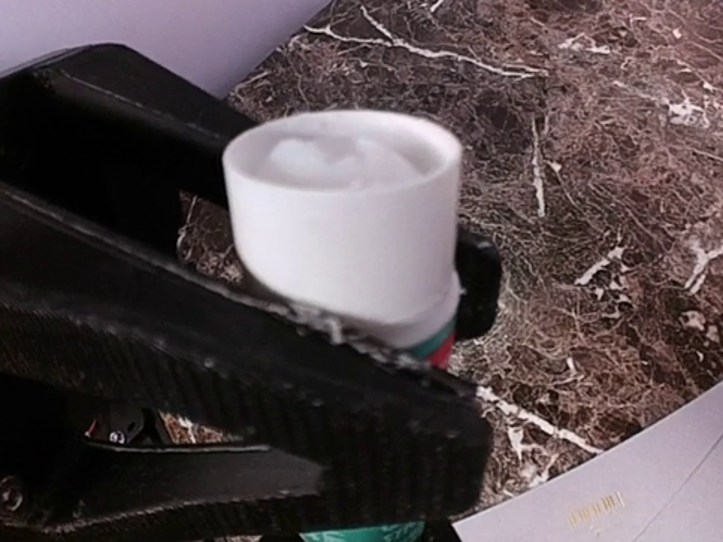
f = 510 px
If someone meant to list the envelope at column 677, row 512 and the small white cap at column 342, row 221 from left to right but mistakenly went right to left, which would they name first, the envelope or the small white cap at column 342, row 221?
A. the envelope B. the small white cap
A
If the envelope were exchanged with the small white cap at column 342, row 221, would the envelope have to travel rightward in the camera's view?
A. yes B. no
B
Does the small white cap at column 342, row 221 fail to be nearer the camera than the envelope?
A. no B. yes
A
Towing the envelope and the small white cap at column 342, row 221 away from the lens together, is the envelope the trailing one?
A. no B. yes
A
